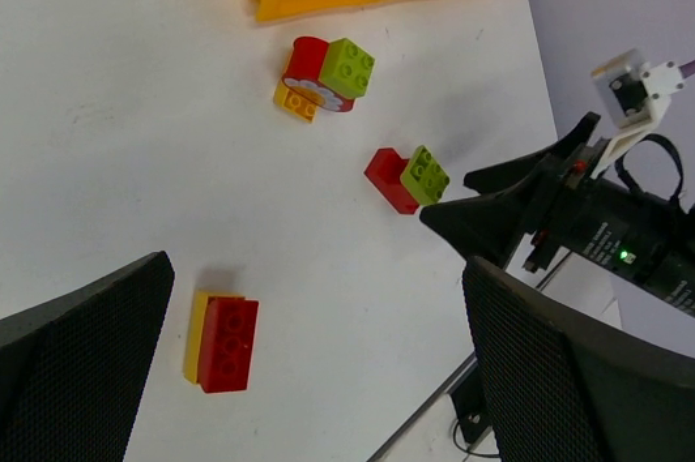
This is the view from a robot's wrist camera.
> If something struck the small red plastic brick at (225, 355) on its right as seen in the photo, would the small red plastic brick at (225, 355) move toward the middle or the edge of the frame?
The edge
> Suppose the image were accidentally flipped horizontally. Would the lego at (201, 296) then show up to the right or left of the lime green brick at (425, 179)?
Right
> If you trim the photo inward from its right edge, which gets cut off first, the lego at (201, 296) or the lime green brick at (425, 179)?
The lime green brick
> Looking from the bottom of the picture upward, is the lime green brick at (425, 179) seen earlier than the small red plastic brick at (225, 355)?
No
